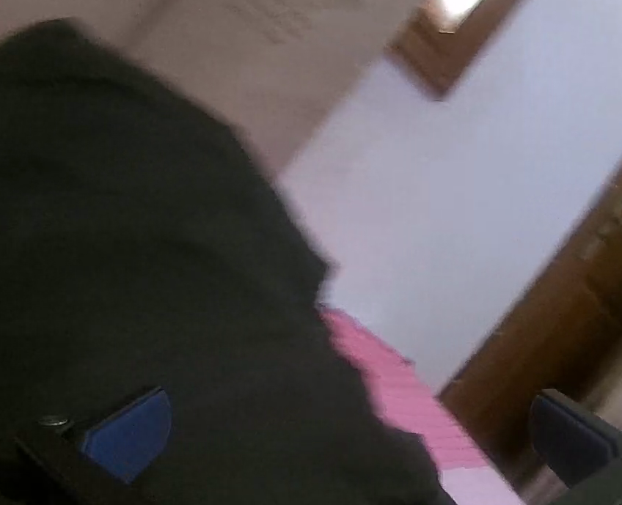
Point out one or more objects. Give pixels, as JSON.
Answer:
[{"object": "garment", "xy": [103, 251]}]

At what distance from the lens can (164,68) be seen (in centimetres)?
58.4

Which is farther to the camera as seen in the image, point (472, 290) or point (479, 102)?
point (472, 290)

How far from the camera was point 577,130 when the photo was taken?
3.252ft

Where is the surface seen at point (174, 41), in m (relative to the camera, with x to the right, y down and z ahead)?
(-0.157, -0.237, 0.569)

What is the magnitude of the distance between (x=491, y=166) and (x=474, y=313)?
330mm

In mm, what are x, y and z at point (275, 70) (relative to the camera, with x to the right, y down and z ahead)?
(-46, -225, 650)

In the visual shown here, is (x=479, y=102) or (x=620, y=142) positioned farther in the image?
(x=620, y=142)

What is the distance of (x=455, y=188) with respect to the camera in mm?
910

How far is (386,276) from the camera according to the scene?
934 millimetres

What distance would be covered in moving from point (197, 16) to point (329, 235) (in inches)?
15.79

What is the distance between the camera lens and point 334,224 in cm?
83.7

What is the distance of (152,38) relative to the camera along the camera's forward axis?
0.558 m

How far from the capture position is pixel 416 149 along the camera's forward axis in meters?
0.837

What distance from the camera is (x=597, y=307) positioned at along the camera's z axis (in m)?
1.353

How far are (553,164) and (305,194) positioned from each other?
0.543 metres

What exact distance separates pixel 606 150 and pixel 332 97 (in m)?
0.718
